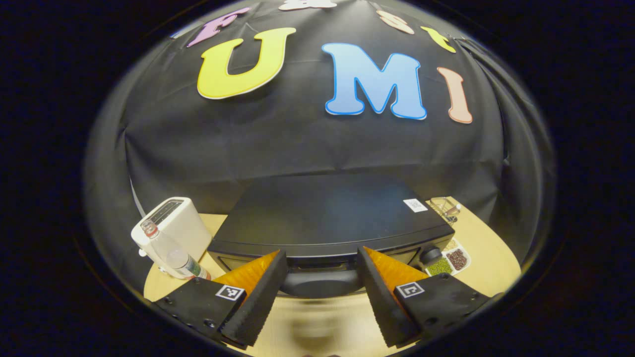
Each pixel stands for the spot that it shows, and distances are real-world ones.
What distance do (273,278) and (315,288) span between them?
0.061m

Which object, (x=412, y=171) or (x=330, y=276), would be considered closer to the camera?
(x=330, y=276)

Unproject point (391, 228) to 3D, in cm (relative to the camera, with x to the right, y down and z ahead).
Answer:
(9.5, 7.0, 17.9)

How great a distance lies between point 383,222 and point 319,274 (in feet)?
0.372

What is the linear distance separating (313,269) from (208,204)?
53.9cm

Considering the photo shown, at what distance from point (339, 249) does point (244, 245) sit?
0.111 meters

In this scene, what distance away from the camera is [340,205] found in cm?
24.0

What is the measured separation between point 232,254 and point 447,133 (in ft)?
2.466

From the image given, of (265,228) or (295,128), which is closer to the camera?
(265,228)

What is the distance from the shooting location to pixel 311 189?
0.293 m

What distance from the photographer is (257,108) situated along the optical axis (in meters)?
0.384

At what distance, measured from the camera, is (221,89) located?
0.338 m

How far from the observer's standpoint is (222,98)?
350 mm

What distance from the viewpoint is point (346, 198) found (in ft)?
0.844

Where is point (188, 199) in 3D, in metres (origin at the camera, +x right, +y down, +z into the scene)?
(-0.357, 0.059, 0.327)

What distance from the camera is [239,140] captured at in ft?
1.366

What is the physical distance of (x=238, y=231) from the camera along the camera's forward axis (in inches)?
7.22

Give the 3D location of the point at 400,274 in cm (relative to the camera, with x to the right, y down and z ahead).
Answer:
(5.8, 7.6, 8.2)

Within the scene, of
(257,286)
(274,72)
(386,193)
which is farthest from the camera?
(274,72)

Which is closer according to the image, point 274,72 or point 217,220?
point 274,72

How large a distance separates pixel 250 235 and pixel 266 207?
0.225 feet

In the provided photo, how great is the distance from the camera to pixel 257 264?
109 millimetres

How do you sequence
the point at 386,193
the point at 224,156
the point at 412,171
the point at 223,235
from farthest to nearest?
the point at 412,171 → the point at 224,156 → the point at 386,193 → the point at 223,235
